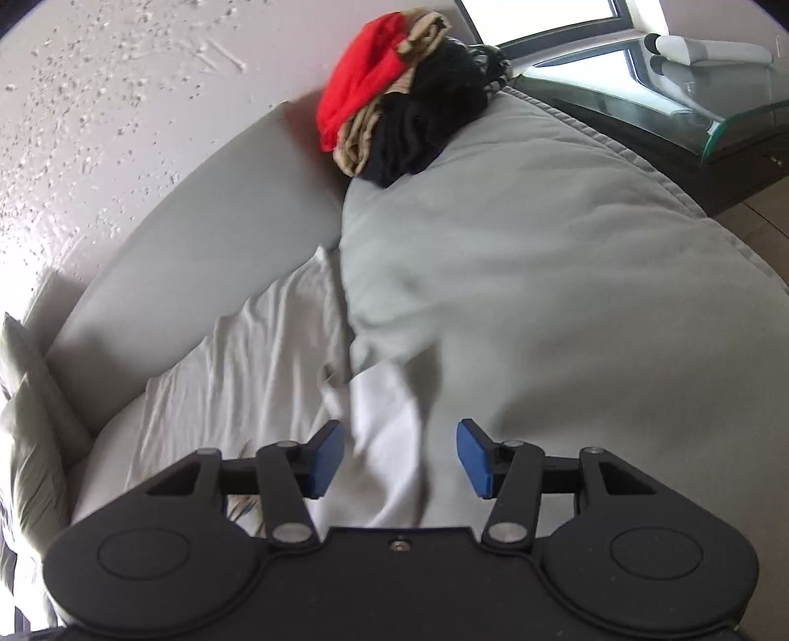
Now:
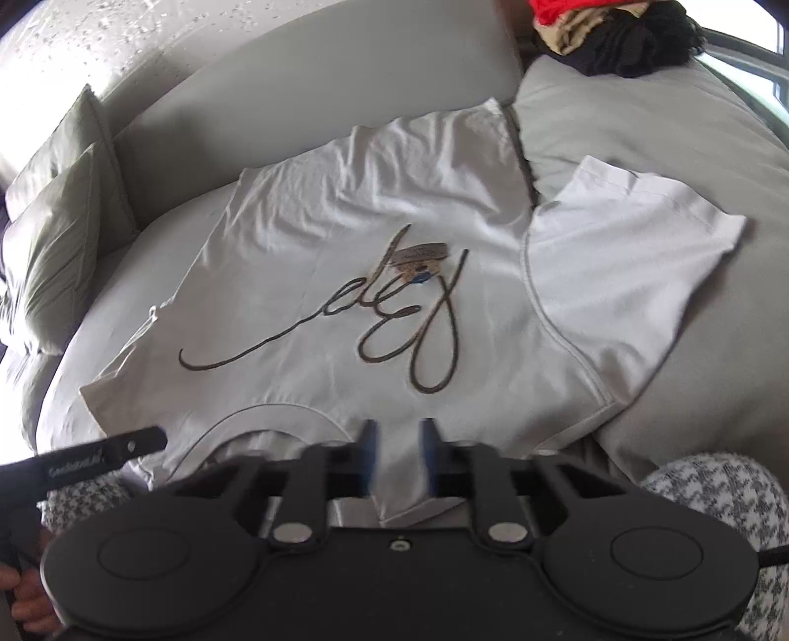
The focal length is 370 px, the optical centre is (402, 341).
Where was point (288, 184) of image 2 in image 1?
[178, 396]
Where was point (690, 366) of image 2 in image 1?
hidden
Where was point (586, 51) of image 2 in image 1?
[375, 160]
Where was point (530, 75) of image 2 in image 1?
[347, 203]
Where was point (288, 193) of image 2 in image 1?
[178, 407]
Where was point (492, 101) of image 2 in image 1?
[320, 250]
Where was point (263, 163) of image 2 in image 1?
[161, 370]
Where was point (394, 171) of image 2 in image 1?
[242, 372]
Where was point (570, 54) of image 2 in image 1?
[363, 171]
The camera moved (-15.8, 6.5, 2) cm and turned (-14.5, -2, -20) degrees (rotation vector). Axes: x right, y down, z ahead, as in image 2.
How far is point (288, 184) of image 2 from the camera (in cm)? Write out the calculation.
Match in image 1: (178, 396)
Lens distortion: too large to triangulate
Depth by eye ≈ 48.3 cm
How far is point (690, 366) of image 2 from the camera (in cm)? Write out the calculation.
Match in image 1: hidden, so can't triangulate
Depth by eye ≈ 15.4 cm
